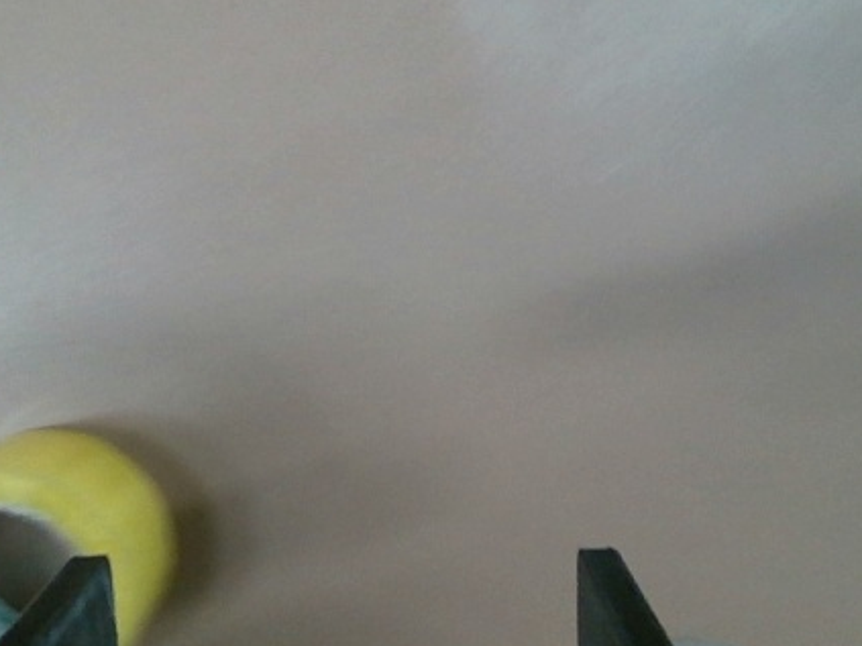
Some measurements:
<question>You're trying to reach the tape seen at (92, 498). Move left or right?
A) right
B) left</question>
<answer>B</answer>
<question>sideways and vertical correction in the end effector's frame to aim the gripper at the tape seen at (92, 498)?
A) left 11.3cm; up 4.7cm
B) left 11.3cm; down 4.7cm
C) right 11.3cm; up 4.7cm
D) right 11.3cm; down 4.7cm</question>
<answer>B</answer>
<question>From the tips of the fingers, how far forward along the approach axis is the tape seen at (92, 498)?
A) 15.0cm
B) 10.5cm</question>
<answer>A</answer>
